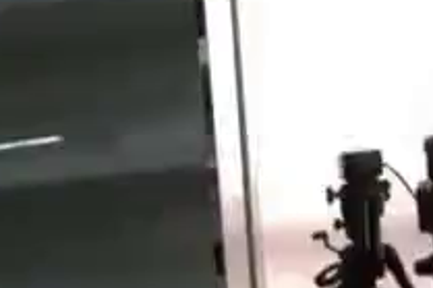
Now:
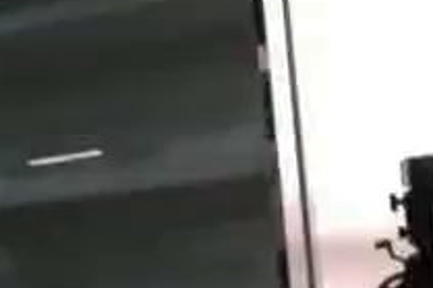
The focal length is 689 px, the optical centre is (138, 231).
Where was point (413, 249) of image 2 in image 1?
[348, 241]
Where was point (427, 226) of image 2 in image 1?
[359, 219]
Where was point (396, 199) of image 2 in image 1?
[332, 192]
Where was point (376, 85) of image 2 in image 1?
[319, 81]
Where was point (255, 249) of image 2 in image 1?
[199, 239]
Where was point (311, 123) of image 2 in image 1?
[257, 116]
